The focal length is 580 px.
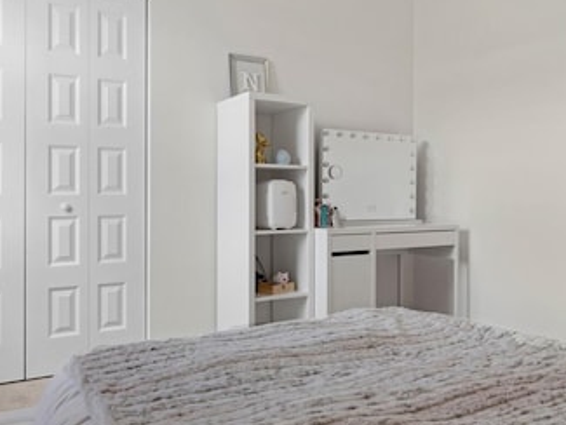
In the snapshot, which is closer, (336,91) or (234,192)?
(234,192)

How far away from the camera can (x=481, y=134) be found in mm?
3697

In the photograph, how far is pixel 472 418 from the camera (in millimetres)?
1012

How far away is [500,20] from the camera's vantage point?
3573 millimetres

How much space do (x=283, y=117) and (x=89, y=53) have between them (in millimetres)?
1150

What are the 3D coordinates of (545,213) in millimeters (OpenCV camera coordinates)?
(1483, 6, 3302)

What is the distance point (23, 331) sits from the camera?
113 inches

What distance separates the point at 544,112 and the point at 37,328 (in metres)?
2.97

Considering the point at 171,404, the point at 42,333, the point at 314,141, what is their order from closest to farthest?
the point at 171,404, the point at 42,333, the point at 314,141

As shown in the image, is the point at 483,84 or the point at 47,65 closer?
the point at 47,65

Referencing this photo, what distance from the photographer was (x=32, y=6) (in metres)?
2.91

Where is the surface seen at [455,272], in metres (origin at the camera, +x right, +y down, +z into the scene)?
(1.08, 0.38, 3.67)

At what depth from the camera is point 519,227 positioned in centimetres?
345

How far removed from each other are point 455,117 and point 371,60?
26.9 inches

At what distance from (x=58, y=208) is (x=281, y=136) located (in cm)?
135

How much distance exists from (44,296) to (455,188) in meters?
2.59

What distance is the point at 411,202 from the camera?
154 inches

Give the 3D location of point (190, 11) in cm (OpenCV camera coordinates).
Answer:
(-52, -114, 331)

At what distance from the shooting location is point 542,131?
3.33m

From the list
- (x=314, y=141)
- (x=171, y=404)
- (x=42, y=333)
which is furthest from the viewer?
(x=314, y=141)

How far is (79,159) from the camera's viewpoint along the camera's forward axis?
3.02 metres

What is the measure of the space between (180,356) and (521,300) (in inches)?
103
